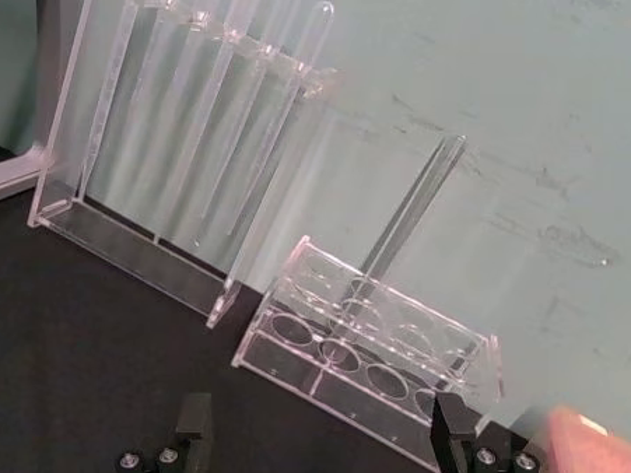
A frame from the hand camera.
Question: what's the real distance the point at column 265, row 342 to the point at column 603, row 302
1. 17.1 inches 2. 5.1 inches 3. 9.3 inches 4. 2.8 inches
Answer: 3

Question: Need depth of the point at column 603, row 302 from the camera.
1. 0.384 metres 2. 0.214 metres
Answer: 1

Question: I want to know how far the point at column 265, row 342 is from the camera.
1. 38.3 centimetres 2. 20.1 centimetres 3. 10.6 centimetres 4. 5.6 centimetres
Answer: 1

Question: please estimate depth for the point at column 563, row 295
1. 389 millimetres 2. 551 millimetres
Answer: 1

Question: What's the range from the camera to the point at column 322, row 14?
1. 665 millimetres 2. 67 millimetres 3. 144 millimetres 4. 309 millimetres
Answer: 4

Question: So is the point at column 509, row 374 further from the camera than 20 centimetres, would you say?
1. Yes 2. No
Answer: 1

